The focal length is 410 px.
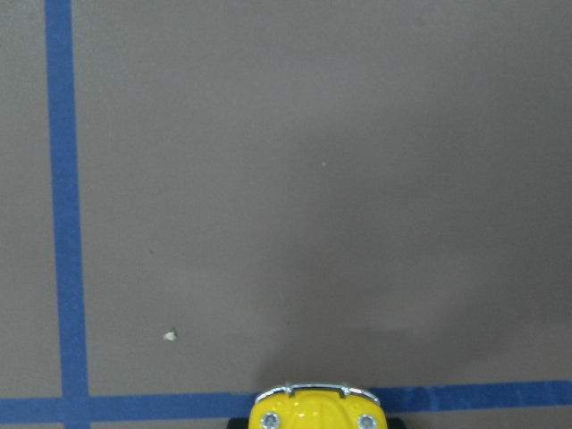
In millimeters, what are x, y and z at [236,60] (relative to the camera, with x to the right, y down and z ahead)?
(-19, -59, 158)

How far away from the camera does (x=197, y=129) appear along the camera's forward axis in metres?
0.158

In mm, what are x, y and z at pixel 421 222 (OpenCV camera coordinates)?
(52, 3, 159)

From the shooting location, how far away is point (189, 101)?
158mm

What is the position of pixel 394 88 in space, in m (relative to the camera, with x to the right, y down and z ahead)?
(0.041, -0.049, 0.158)

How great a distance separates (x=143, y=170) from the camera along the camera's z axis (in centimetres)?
15.9

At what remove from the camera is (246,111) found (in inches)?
6.23

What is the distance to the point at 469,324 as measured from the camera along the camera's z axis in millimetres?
160

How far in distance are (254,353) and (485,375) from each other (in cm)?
9.0

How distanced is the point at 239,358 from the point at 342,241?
0.060 metres

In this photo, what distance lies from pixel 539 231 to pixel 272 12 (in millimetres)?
132

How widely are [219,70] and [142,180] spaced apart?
5.1cm

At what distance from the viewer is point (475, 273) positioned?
160mm

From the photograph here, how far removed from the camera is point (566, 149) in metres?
0.159

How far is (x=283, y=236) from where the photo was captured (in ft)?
0.522

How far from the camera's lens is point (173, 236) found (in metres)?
0.159

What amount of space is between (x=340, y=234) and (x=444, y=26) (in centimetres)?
8.9

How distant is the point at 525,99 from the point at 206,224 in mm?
131
